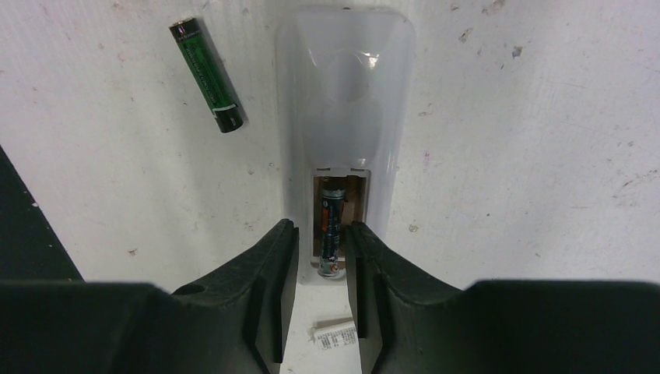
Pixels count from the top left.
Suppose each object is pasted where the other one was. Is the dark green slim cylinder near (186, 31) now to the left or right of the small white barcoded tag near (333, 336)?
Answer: right
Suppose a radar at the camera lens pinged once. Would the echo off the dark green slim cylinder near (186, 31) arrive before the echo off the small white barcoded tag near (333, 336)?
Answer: yes
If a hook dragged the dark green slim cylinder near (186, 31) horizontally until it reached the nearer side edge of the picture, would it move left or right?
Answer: left
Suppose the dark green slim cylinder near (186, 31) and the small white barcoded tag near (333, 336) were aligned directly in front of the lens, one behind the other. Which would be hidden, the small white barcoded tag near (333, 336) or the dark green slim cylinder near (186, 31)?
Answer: the small white barcoded tag
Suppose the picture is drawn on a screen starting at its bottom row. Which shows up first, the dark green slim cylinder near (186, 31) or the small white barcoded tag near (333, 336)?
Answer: the small white barcoded tag
